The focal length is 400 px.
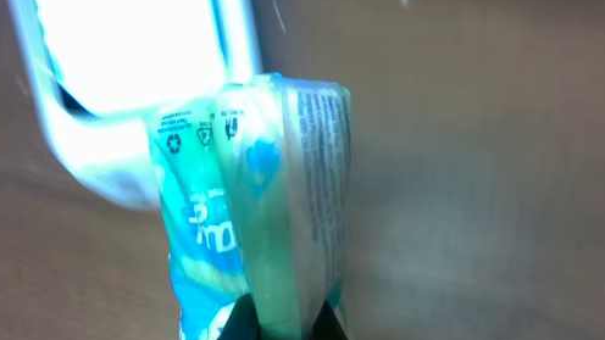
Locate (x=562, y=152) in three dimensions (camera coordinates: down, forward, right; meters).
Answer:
(-0.008, 0.194, 0.127)

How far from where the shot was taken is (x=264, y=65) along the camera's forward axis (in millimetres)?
223

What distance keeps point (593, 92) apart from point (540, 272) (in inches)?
3.76

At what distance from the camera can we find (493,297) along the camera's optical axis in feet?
0.595

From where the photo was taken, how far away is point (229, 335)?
0.072m

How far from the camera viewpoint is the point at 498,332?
17.8 centimetres

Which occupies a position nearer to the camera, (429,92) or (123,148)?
(123,148)

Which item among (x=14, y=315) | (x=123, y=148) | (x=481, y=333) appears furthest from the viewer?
(x=14, y=315)

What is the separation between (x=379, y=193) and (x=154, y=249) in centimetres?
12.0

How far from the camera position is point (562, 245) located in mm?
183

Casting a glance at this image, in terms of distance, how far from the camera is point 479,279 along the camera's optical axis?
7.24 inches

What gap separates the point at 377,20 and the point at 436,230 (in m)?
0.119

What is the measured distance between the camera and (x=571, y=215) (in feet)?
0.611

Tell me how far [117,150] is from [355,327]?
0.130 meters

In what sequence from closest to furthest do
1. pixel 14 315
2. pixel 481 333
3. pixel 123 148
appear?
pixel 123 148
pixel 481 333
pixel 14 315

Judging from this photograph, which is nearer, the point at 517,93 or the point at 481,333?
the point at 481,333

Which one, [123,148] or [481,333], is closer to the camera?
[123,148]

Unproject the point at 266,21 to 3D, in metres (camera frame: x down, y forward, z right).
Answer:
(-0.086, 0.229, -0.021)

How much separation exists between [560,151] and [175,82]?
181 millimetres

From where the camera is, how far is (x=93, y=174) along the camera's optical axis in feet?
0.535

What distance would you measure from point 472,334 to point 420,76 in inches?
5.11

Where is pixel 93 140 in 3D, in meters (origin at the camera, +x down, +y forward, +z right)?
(-0.011, 0.150, -0.080)

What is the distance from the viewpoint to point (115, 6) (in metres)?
0.143
